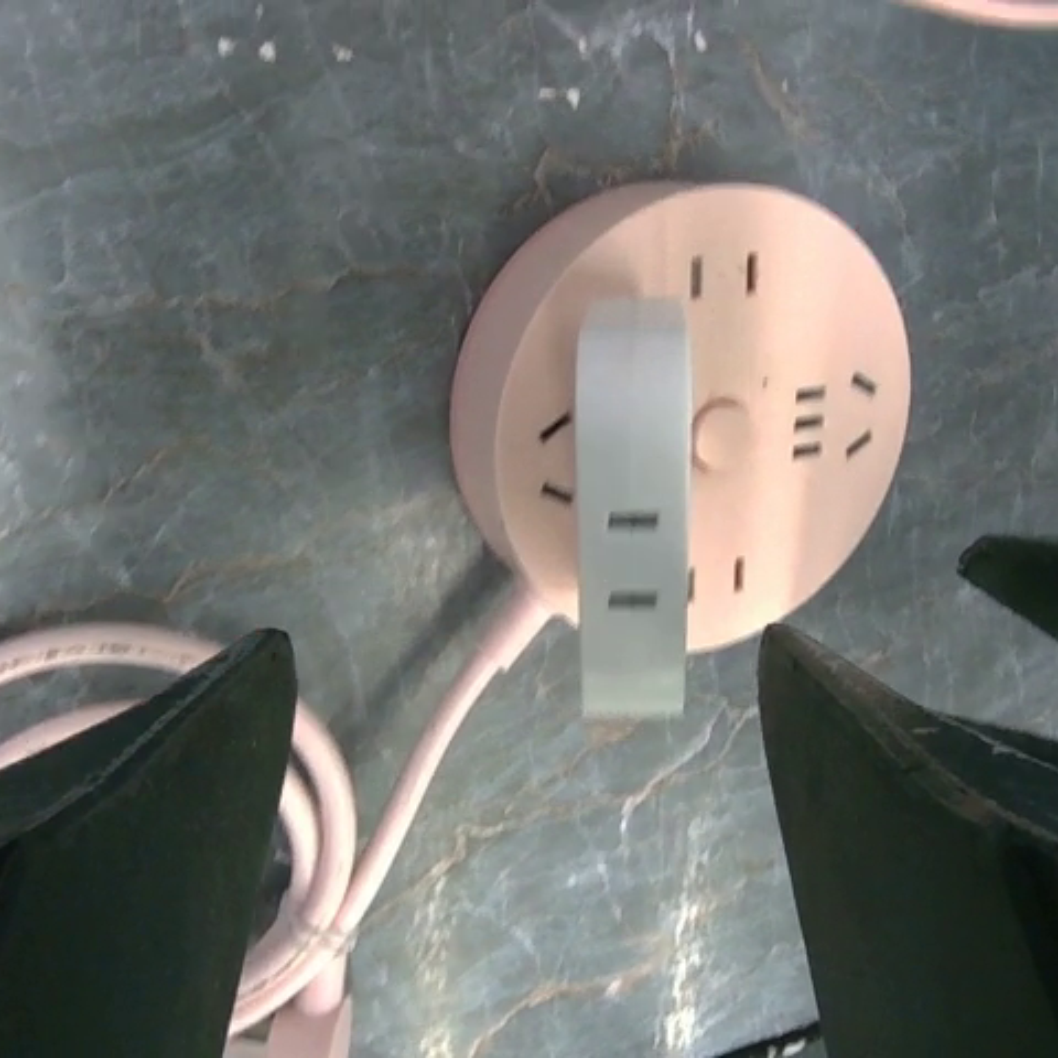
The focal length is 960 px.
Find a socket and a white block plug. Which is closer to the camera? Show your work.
Socket: at (754, 289), depth ≈ 19.1 cm
White block plug: at (631, 508), depth ≈ 13.8 cm
Depths: 13.8 < 19.1
Closer to the camera: white block plug
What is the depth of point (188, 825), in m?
0.103
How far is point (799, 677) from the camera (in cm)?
12.6
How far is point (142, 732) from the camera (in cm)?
10.0
